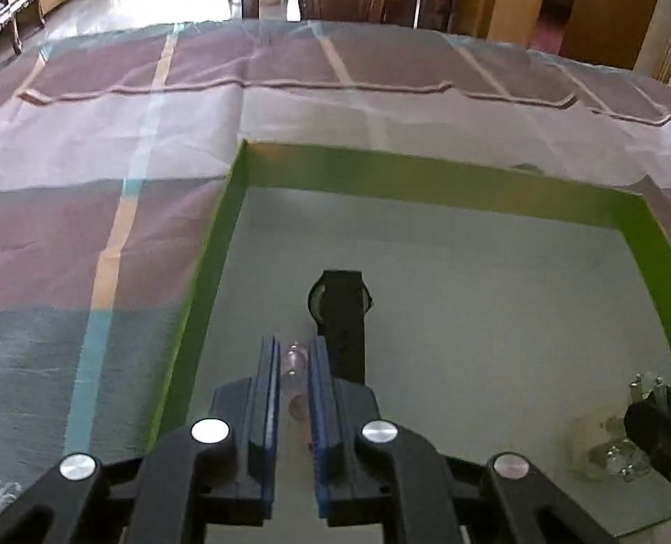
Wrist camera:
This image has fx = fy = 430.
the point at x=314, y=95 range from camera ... 40 cm
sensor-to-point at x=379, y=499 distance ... 7 cm
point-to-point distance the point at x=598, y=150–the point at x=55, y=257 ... 54 cm
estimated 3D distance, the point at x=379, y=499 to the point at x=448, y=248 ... 23 cm
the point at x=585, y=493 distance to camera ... 18 cm
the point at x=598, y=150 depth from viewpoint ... 41 cm
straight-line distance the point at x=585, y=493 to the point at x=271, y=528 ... 17 cm
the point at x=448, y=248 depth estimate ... 28 cm
